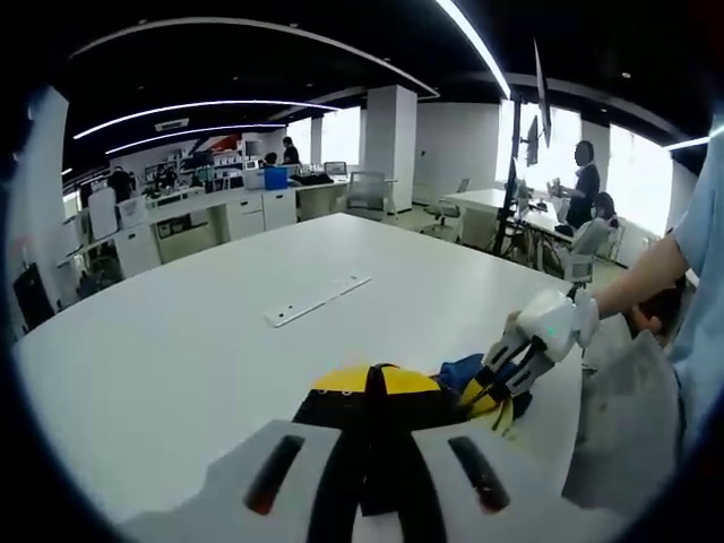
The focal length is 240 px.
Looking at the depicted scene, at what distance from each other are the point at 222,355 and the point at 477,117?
17.437ft

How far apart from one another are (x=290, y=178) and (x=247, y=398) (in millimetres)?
2693

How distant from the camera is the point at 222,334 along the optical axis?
40.1cm

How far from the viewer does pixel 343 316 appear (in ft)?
1.61

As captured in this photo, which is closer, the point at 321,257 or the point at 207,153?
the point at 321,257

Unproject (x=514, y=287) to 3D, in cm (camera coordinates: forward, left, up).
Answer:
(61.0, -41.3, -6.3)

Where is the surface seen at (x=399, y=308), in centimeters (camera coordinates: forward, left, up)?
(52.4, -6.0, -9.3)

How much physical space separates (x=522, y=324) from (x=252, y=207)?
7.702 feet

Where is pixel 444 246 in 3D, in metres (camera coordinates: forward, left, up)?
(0.893, -0.274, 0.078)

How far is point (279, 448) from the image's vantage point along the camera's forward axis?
51mm

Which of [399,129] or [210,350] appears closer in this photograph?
[210,350]

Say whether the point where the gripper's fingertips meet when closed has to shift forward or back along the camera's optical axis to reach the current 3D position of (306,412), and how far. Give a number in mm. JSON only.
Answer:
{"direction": "back", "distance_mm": 51}

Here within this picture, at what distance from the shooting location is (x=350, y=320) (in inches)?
18.81

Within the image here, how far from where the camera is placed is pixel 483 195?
271.3 centimetres

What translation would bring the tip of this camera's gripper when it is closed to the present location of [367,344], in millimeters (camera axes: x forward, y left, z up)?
(293, 8, -91)

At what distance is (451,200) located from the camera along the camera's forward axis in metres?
2.25

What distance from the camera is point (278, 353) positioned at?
379mm

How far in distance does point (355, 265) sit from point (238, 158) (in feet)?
20.61

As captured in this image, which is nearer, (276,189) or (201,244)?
(276,189)

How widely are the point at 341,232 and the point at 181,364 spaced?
31.25 inches

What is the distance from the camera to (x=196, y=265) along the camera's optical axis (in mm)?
666

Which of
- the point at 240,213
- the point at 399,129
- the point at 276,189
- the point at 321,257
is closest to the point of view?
the point at 321,257

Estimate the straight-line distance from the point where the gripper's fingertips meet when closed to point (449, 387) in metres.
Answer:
0.24

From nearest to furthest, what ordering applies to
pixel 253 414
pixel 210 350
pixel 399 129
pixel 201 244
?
pixel 253 414
pixel 210 350
pixel 201 244
pixel 399 129

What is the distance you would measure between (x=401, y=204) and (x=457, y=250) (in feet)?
12.78

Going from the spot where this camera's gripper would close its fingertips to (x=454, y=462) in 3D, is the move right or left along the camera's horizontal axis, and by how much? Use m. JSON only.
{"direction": "right", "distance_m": 0.025}

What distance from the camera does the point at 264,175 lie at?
2364mm
